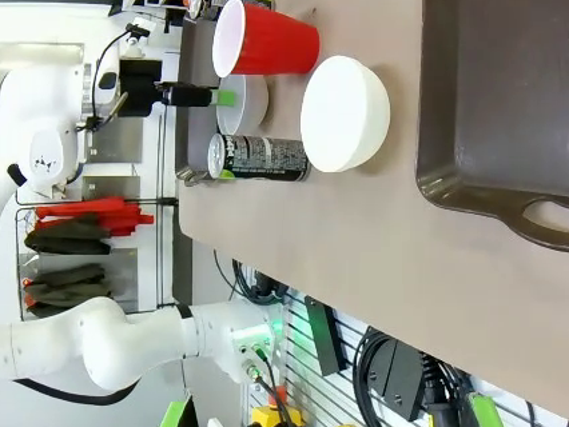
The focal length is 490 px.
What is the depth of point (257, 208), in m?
0.716
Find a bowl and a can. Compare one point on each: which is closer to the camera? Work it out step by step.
Bowl: pixel (347, 103), depth: about 41.6 cm
Can: pixel (234, 156), depth: about 51.7 cm
Compare the depths: 41.6 < 51.7
Closer: bowl
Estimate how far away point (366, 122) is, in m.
0.402
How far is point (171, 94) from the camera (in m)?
0.632
